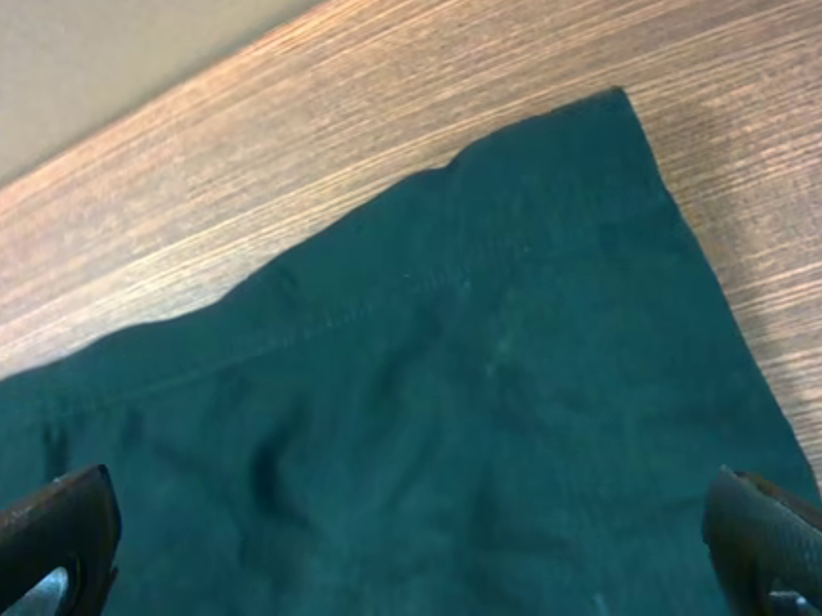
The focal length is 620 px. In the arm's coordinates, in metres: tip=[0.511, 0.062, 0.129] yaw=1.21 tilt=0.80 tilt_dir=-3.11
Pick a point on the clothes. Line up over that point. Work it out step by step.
Clothes: pixel (447, 370)
Where the gripper would land: (562, 479)
Offset right in the picture ≈ -0.043 m
Offset up in the picture ≈ 0.039 m
Picture right, in the arm's axes = (cos(yaw), sin(yaw)) = (cos(1.21), sin(1.21)) = (0.353, 0.936)
Picture up, in the arm's axes = (-sin(yaw), cos(yaw)) = (-0.936, 0.353)
Move = offset right · picture right + offset up · picture up = -0.043 · (0.353, 0.936) + 0.039 · (-0.936, 0.353) = (-0.052, -0.026) m
Goal = tip + move = (0.511, 0.062) + (-0.052, -0.026) = (0.459, 0.036) m
Distance to move = √((-0.052)² + (-0.026)²) = 0.058 m
Already lined up (within 0.02 m)? 0.058 ≥ 0.02, so no
